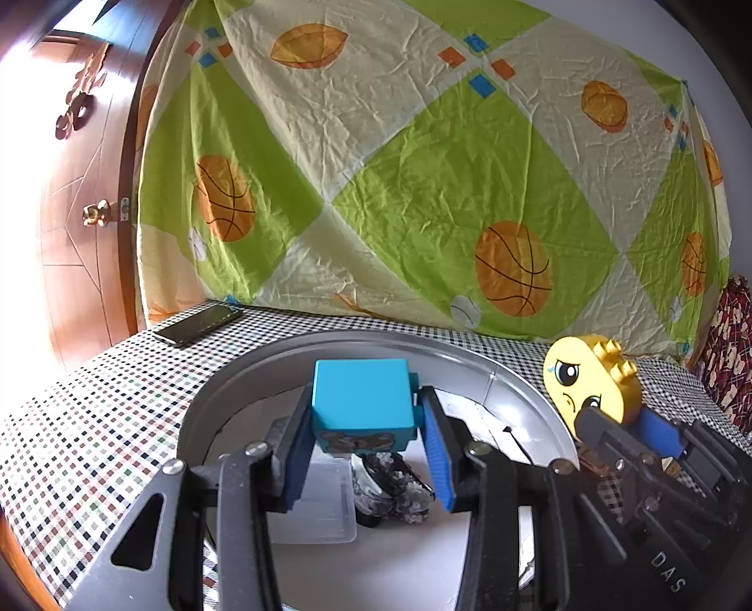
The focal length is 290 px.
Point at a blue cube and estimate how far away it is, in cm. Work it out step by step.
Pixel: (361, 400)
Edges: (311, 408), (414, 404)
Apparent span = √((414 - 311)² + (408 - 404)²) = 103 px
Physical span ≈ 3.9 cm
Depth = focal length · physical span / apparent span = 290 · 3.9 / 103 = 11.0 cm
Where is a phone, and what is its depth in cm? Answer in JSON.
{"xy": [198, 324], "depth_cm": 41.0}
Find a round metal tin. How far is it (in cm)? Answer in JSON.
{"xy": [531, 400], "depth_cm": 21.2}
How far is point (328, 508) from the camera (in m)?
0.139
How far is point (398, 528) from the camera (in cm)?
15.1
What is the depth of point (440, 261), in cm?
44.4
